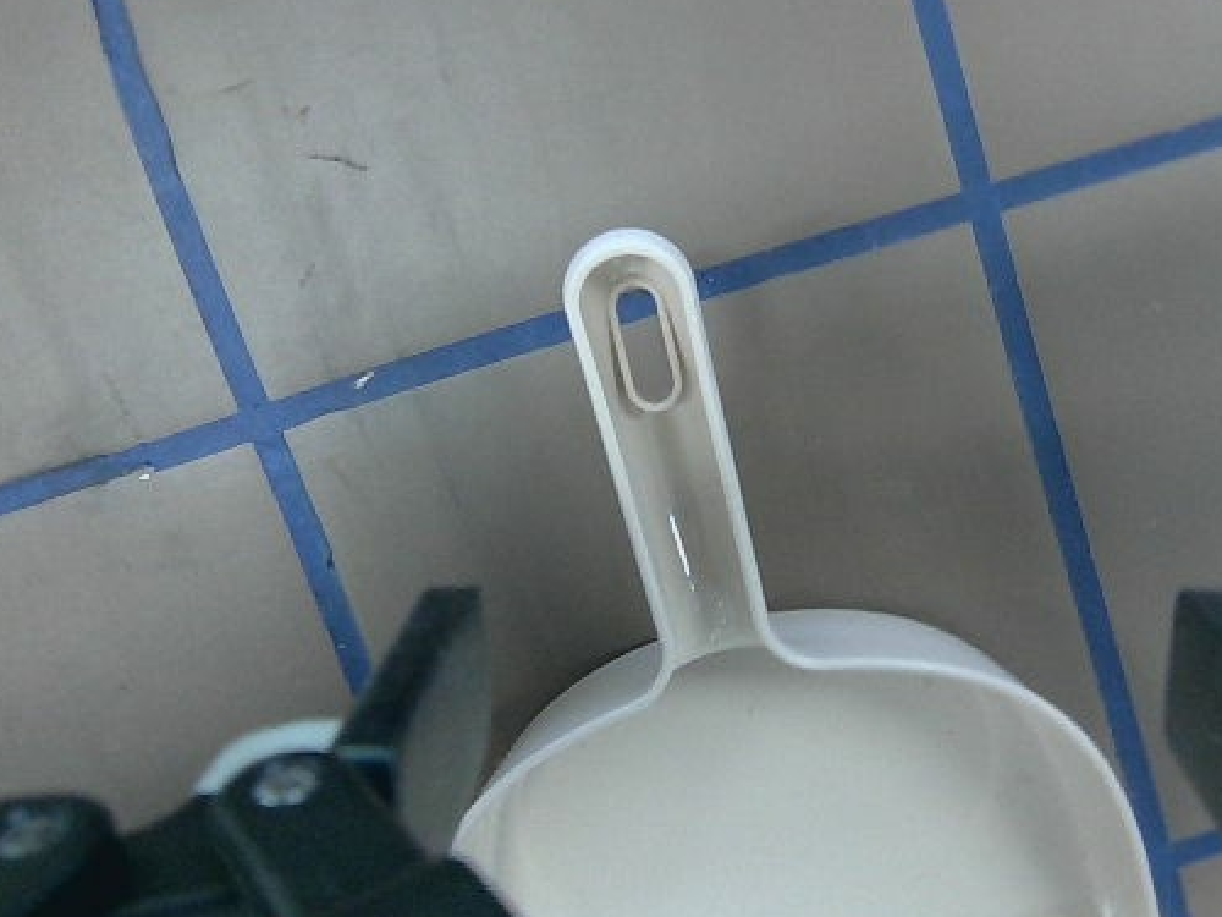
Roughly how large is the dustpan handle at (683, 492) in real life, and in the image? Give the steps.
True size ≈ 13.7 cm
Opposite edges: (613, 234), (725, 647)
Size in the image = sqrt((725 - 613)^2 + (647 - 234)^2) = 428 px
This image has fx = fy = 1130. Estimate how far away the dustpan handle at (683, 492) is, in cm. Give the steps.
Depth = focal length * true size / size in the image = 1130 * 13.7 / 428 = 36.2 cm
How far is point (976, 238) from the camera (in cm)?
35.8
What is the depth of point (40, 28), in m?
0.340
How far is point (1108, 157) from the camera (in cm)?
35.6
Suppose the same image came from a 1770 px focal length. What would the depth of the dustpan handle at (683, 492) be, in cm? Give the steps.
Depth = focal length * true size / size in the image = 1770 * 13.7 / 428 = 56.7 cm
